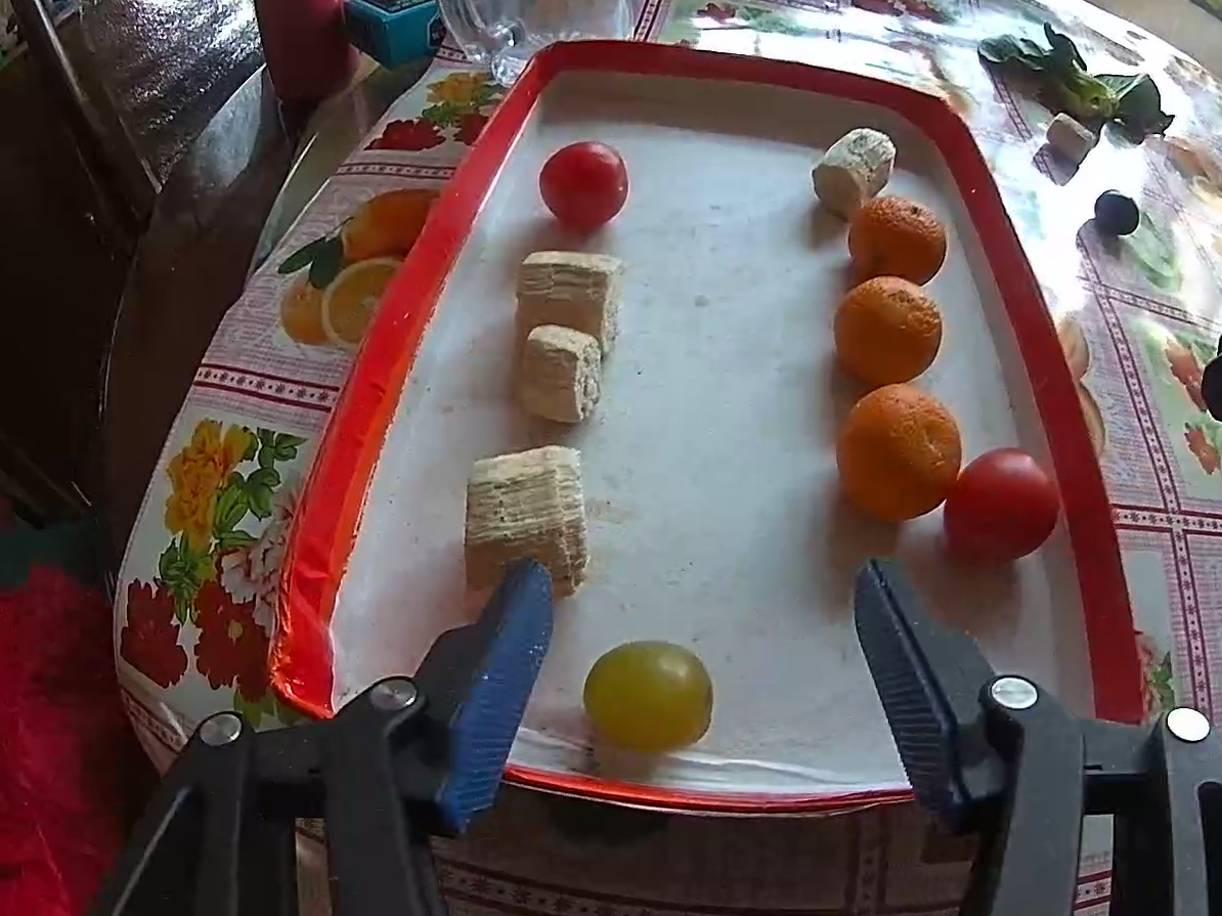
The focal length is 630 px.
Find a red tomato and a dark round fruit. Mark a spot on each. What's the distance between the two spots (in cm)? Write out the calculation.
Red tomato: pixel (582, 184), depth ≈ 20.9 cm
Dark round fruit: pixel (1115, 213), depth ≈ 27.4 cm
Gap in the image plane ≈ 26.5 cm
Depth gap = 27.4 - 20.9 = 6.5 cm
Distance = √(gap in the image plane² + depth gap²) = √(26.5² + 6.5²) = 27.3 cm
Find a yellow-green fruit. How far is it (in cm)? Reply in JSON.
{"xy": [649, 696], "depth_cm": 11.7}
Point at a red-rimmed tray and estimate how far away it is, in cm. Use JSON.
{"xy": [365, 392], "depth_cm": 15.1}
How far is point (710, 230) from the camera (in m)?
0.234
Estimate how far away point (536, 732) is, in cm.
13.0
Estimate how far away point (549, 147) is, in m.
0.252
